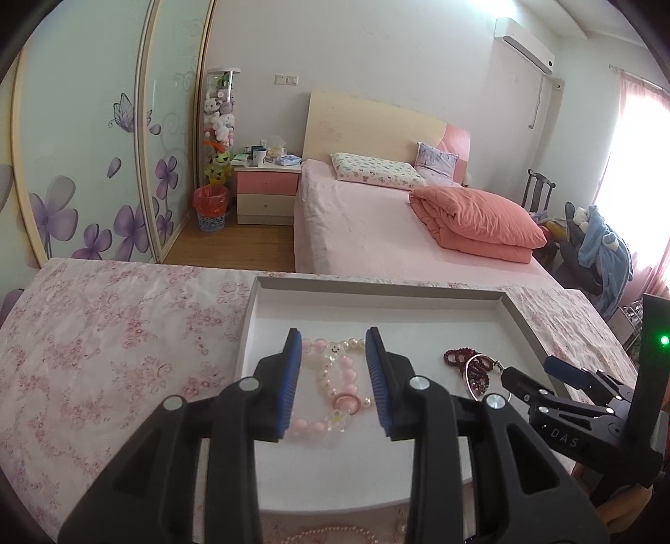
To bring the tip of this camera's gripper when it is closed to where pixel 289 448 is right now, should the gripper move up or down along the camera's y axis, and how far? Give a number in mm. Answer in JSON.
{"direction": "down", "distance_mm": 91}

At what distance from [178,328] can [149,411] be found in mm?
91

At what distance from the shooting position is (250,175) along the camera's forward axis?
5.296 ft

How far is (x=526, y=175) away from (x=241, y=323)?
10.934ft

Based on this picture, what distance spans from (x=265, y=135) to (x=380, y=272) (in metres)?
1.546

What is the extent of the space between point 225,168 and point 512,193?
298.7cm

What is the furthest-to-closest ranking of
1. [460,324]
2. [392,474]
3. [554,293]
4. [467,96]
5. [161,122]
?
[467,96] > [161,122] > [554,293] > [460,324] > [392,474]

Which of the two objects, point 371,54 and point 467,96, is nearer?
point 371,54

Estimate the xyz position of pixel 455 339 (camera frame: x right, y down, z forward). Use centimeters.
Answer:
(13.9, 7.6, 26.3)

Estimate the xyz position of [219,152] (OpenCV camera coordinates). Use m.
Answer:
(-0.838, -0.888, 1.605)

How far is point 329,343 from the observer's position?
23.6 centimetres

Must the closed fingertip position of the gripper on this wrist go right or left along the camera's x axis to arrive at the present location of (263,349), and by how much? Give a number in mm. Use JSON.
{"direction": "left", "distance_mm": 63}

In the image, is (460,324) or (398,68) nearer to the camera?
(460,324)

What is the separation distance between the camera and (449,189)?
48.18 inches

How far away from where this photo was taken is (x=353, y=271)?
2.835ft

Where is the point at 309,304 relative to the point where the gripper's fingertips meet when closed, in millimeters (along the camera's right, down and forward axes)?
(-25, -3, 131)

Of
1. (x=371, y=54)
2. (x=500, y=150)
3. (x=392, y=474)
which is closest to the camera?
(x=392, y=474)

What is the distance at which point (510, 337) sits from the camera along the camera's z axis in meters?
0.274

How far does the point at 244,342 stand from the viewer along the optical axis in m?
0.193

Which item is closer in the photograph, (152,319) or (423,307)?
(152,319)

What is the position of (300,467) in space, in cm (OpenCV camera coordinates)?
(-2.4, 13.6, 14.1)

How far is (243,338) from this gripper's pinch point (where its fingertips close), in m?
0.100

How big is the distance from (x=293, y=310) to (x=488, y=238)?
111.6cm

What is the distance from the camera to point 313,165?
1.766 metres

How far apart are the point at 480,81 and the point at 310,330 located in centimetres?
267.4

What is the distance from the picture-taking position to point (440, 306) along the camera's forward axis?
0.958 ft

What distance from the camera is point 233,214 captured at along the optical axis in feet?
6.121
